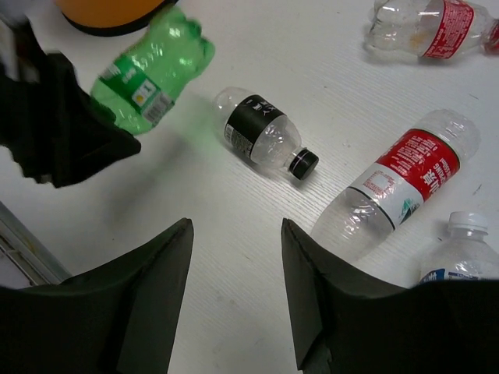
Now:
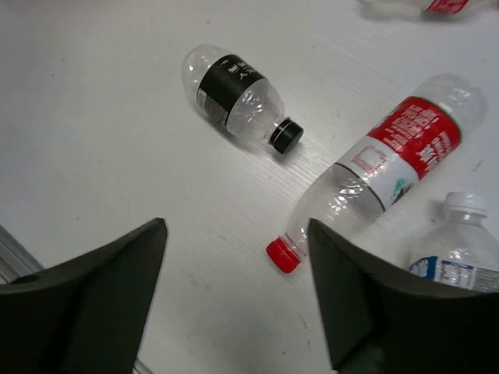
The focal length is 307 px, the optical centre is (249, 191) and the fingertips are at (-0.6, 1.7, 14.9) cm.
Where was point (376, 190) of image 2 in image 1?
[386, 210]
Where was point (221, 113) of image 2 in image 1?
[246, 144]
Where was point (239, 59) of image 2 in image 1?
[262, 99]
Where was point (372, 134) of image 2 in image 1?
[380, 161]
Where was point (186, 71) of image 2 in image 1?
[216, 109]
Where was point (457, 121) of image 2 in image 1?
[454, 150]
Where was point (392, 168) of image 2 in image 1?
[399, 190]
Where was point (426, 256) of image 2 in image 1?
[434, 269]
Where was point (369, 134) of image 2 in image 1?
[377, 161]
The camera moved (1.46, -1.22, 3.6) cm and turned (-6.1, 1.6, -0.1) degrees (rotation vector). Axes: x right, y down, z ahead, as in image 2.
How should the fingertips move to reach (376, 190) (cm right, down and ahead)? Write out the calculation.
Same point in image 1: (386, 210)
Lens distortion: small
With the camera's turn undone = (386, 210) rotated by (6.1, -1.6, 0.1) degrees = (376, 177)
Disparity in y = 177 - 190 = -13 px
Pixels from centre = 177 - 191 = -14 px
Depth = (focal length × move down - pixels from centre × move ahead) / disparity = (307 × (-1.22) - (-14) × 3.6) / (-13) = (-374.54 - (-50.4)) / (-13) = -324.14 / (-13) = 24.9 cm
Right of the camera = (x - centre x) × depth / focal length = (376 - 249) × 24.9 / 307 = 10.3 cm
Down from the camera = (y - centre y) × depth / focal length = (190 - 191) × 24.9 / 307 = -0.1 cm
Offset = (right, down, depth) - fingertips = (10.3, -0.1, 24.9) - (-0.6, 1.7, 14.9) = (10.9, -1.8, 10.0) cm
Between the fingers? no
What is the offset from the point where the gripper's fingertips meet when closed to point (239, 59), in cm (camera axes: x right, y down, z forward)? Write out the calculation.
Same point in image 1: (262, 99)
Lens distortion: small
With the camera's turn undone = (262, 99) rotated by (6.1, -1.6, 0.1) degrees = (254, 62)
Disparity in x = 254 - 239 = 15 px
Pixels from centre = 254 - 249 = 5 px
Depth = (focal length × move right - pixels from centre × move ahead) / disparity = (307 × 1.46 - 5 × 3.6) / 15 = (448.22 - 18) / 15 = 430.22 / 15 = 28.7 cm
Right of the camera ≈ -0.9 cm
Down from the camera ≈ -12.5 cm
Offset = (right, down, depth) - fingertips = (-0.9, -12.5, 28.7) - (-0.6, 1.7, 14.9) = (-0.3, -14.2, 13.8) cm
Between the fingers? no
